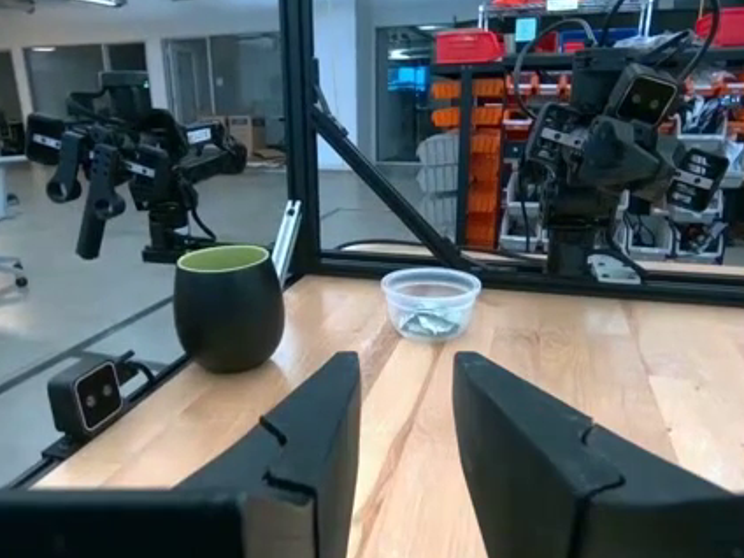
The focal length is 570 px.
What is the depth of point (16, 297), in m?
3.31
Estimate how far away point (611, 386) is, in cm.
49.0
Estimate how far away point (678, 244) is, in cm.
212.7
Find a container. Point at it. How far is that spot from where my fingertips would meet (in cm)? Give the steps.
Where the fingertips would meet: pixel (403, 375), depth ~ 10.9 cm
Container: pixel (422, 299), depth ~ 58.6 cm
Ahead = object depth - fingertip depth = 58.6 - 10.9 = 47.7 cm
Right of the fingertips ~ 6.5 cm
Down from the fingertips ~ 0.2 cm
Total distance = sqrt(ahead**2 + right**2 + down**2) = sqrt(47.7**2 + 6.5**2 + 0.2**2) = 48.1 cm
